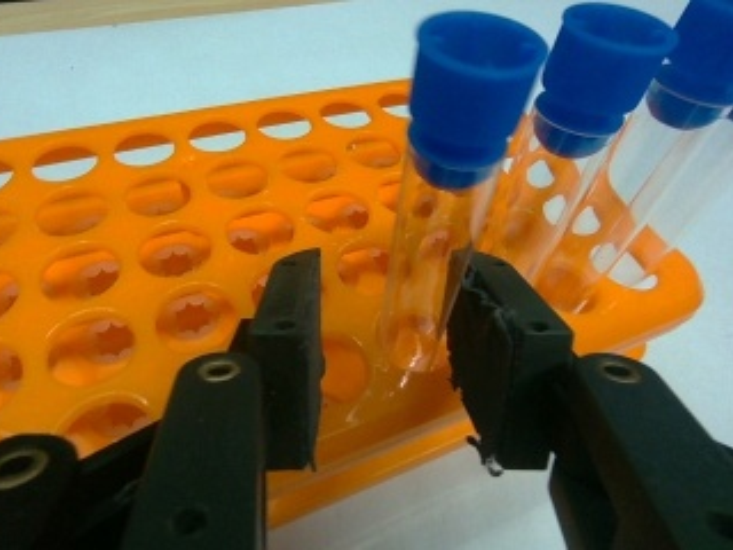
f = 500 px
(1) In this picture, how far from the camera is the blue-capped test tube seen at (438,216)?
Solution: 7.3cm
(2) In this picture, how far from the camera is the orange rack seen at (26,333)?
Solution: 10.5cm
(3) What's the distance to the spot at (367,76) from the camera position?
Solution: 28.8cm
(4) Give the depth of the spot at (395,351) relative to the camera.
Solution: 10.9cm
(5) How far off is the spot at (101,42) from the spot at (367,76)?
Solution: 15.6cm
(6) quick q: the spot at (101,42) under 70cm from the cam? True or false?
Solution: true
